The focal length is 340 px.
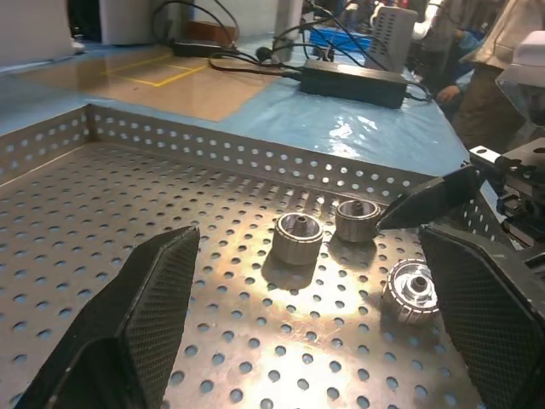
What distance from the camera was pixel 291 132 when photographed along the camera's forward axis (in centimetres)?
44.8

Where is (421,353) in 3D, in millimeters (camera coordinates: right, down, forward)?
(82, 81, 182)

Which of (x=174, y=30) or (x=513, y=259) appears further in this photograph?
(x=174, y=30)

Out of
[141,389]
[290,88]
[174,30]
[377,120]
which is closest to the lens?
[141,389]

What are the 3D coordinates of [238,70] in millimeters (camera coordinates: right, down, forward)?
(-74, -295, 712)

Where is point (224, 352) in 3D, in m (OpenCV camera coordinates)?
(-0.025, 0.075, 0.172)

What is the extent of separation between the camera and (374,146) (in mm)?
443

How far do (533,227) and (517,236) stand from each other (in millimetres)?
12

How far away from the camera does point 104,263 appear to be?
0.694 ft

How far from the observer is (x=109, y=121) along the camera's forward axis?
0.346 metres

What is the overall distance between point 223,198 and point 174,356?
222mm

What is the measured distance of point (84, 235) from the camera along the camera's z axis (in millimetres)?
231

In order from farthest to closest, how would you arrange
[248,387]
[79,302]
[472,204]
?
[472,204] → [79,302] → [248,387]

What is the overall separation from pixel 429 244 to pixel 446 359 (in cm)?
12.0

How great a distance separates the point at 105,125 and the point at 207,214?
6.82 inches

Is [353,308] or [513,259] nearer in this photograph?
[513,259]

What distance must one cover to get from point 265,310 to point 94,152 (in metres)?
0.254

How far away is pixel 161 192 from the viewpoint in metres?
0.291

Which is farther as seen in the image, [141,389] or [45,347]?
[45,347]

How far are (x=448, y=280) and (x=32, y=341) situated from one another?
0.616 feet

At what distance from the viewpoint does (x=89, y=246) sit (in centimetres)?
22.3

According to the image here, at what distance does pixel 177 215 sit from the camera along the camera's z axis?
0.267m

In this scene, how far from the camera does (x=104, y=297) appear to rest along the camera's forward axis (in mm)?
65
